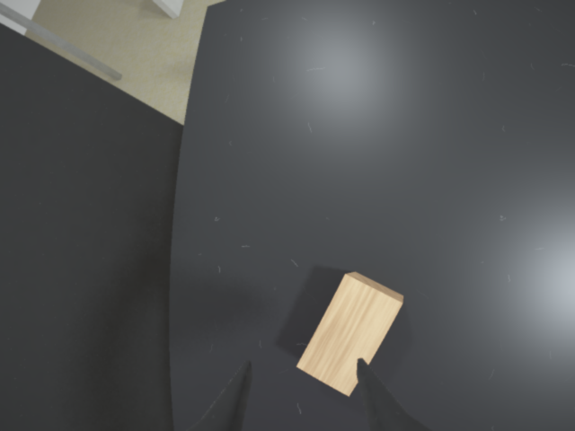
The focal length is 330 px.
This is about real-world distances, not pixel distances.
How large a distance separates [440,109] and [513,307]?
0.173 meters

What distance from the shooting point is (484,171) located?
23.0 centimetres

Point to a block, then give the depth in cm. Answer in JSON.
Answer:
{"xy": [350, 331], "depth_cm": 21.0}

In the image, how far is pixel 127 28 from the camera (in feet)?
6.378

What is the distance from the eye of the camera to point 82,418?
470mm

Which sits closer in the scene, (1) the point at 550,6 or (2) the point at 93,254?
(1) the point at 550,6

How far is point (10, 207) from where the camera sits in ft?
1.281

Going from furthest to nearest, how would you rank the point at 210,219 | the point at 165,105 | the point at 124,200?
the point at 165,105
the point at 124,200
the point at 210,219

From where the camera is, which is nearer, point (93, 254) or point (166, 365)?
point (93, 254)

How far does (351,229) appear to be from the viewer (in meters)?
0.263

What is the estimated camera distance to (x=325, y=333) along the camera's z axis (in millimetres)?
216

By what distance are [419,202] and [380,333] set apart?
0.108 meters

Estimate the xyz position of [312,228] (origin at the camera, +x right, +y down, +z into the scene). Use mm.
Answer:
(21, 11, 275)

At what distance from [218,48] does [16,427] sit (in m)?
0.663

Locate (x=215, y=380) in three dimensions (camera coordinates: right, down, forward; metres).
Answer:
(-0.072, 0.161, 0.289)

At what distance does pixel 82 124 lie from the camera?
52.2cm

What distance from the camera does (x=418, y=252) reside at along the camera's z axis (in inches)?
9.52

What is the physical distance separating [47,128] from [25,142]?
0.050 metres
